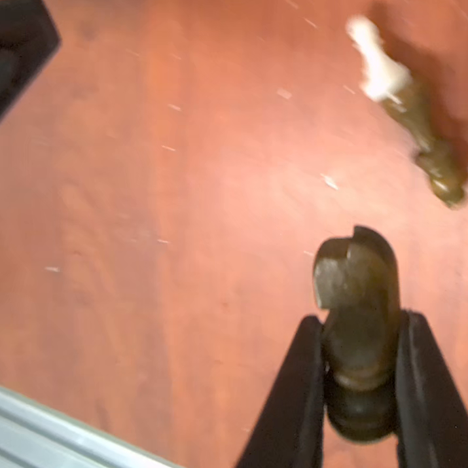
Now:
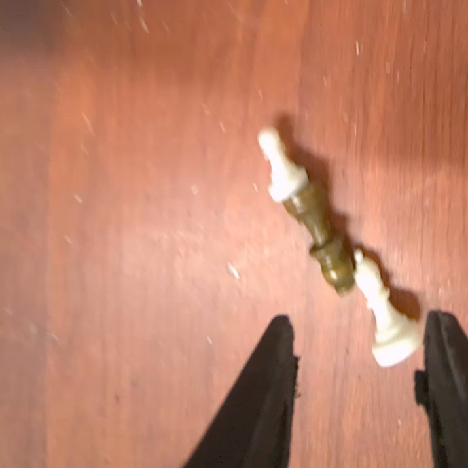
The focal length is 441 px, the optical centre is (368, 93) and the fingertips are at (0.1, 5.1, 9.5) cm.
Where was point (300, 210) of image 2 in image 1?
[401, 109]
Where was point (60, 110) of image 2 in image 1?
[150, 16]
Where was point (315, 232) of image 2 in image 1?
[419, 136]
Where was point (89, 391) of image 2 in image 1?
[198, 295]
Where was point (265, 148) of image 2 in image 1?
[358, 40]
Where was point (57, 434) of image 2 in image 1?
[174, 332]
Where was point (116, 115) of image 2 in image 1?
[203, 17]
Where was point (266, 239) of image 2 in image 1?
[364, 148]
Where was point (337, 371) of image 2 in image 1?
[446, 295]
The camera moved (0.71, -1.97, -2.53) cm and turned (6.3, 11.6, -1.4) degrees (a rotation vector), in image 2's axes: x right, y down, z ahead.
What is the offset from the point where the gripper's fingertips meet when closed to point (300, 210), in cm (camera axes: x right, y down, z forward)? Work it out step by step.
Same point in image 1: (401, 109)
Lens distortion: small, but non-square pixels can throw off triangulation
Depth by eye ≈ 16.2 cm
Right of the camera ≈ -2.5 cm
Down from the camera ≈ 4.0 cm
From the fingertips = (right, down, depth) − fingertips = (-2.5, 4.0, 16.2) − (0.1, 5.1, 9.5) = (-2.6, -1.1, 6.7) cm
Between the fingers? no
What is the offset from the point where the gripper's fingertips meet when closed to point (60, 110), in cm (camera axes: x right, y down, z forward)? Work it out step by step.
Same point in image 1: (150, 16)
Lens distortion: small, but non-square pixels can throw off triangulation
Depth by eye ≈ 18.5 cm
Right of the camera = (x − centre x) × depth / focal length = (60 − 368) × 18.5 / 441 = -12.9 cm
Down from the camera = (y − centre y) × depth / focal length = (110 − 93) × 18.5 / 441 = 0.7 cm
From the fingertips = (right, down, depth) − fingertips = (-12.9, 0.7, 18.5) − (0.1, 5.1, 9.5) = (-13.0, -4.4, 9.0) cm
Between the fingers? no
